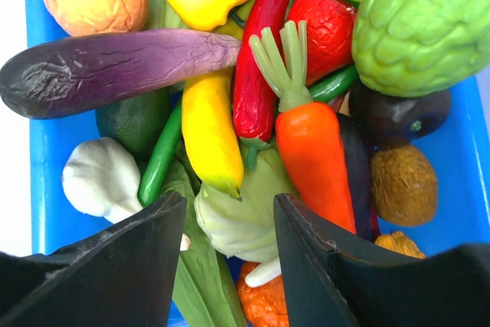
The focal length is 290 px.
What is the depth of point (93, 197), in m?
0.192
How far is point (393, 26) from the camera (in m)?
0.138
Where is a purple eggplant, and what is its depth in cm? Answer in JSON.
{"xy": [73, 74], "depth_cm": 16.0}
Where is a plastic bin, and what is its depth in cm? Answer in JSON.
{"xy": [470, 218], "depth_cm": 19.7}
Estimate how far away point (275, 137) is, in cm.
20.2
